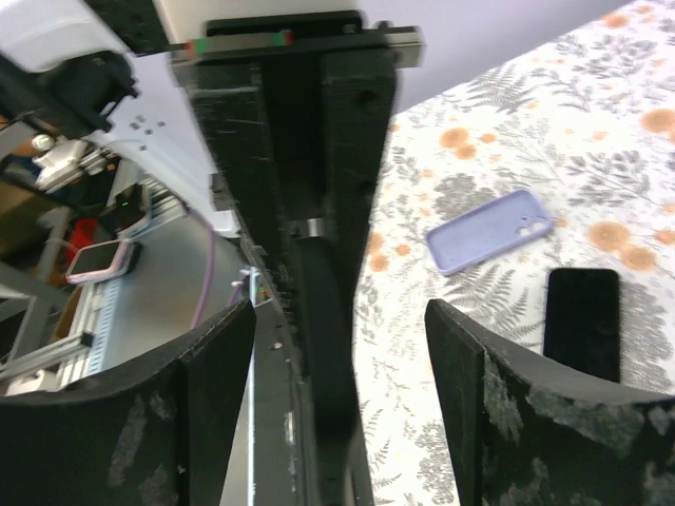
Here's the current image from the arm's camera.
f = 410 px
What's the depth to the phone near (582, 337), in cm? 42.5 cm
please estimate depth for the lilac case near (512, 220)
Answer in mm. 534 mm
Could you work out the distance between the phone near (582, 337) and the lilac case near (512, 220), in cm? 17.3 cm
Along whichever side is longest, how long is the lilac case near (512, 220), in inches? 6.0 in
